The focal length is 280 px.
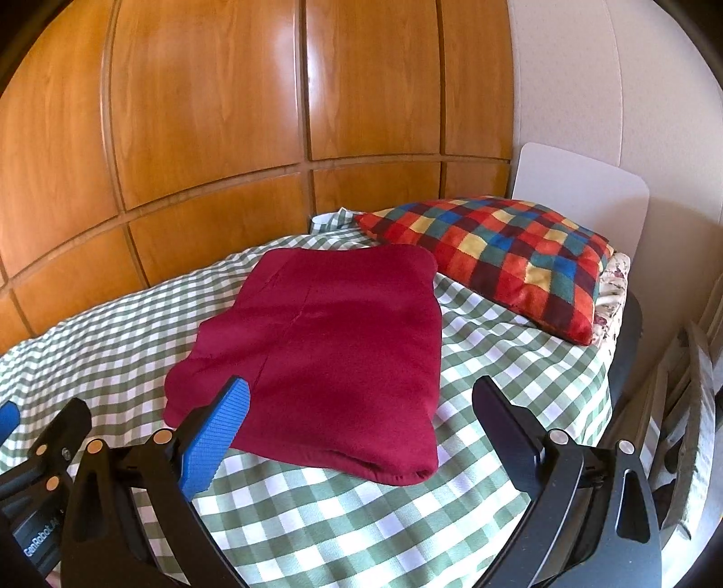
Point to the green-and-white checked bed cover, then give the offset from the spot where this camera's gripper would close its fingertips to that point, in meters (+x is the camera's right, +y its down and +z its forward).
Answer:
[362,520], offset (0.000, 0.105, 0.013)

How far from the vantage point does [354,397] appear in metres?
0.163

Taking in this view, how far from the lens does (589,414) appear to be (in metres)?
0.186

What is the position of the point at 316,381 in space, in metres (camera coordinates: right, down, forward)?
(-0.028, 0.050, 0.172)

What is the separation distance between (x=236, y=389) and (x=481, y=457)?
17.5cm

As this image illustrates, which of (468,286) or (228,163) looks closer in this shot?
(468,286)

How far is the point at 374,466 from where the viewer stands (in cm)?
14.8

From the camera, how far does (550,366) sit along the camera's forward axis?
22.8 cm

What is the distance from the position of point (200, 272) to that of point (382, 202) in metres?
0.459

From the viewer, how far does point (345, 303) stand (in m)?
0.249

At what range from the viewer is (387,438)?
0.144m

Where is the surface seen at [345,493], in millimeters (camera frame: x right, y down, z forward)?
(-10, 129, 158)

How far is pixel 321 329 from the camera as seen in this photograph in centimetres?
21.5

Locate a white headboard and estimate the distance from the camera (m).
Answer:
(583, 195), 0.633 m

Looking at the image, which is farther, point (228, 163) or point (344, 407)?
point (228, 163)

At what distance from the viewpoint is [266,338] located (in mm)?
207

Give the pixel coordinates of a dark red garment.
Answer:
(326,335)

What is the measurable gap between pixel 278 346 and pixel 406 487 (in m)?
0.136

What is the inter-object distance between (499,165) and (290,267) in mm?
910

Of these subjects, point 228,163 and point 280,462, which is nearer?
point 280,462

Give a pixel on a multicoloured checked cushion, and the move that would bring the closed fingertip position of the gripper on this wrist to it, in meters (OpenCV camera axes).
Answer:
[502, 258], offset (0.190, -0.096, 0.214)
